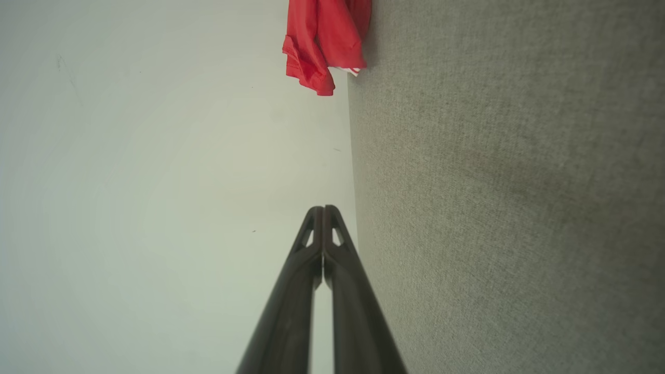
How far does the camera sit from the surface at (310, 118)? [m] about 0.528 m
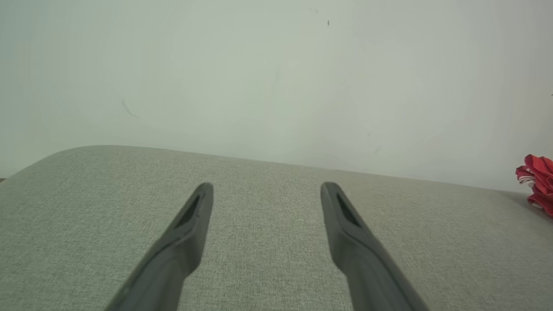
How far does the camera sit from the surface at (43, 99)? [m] about 0.519 m
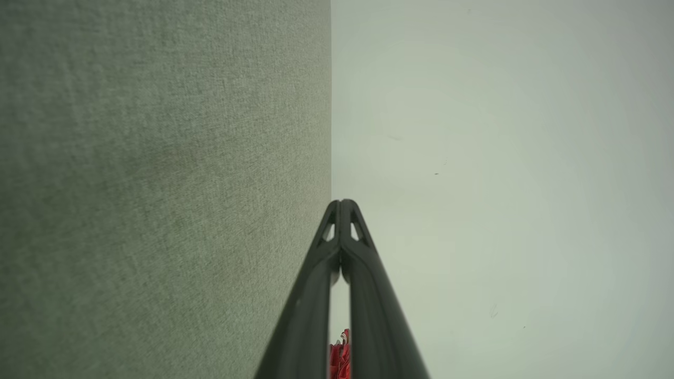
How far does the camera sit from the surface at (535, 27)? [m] about 0.354 m
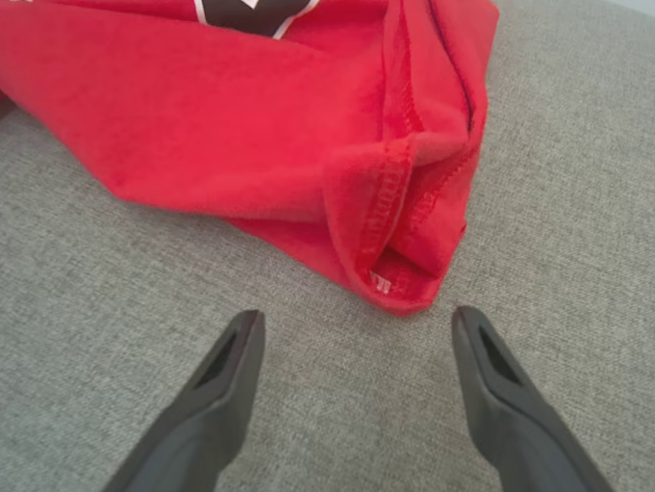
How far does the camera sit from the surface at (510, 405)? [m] about 0.075 m
